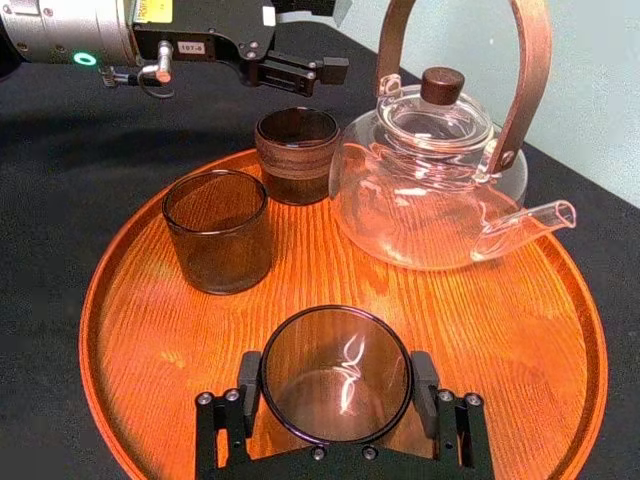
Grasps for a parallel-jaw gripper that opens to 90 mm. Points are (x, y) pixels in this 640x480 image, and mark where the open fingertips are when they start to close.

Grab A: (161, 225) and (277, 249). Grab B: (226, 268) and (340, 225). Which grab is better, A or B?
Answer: A

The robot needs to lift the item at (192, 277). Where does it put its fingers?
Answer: [[155, 245], [285, 220]]

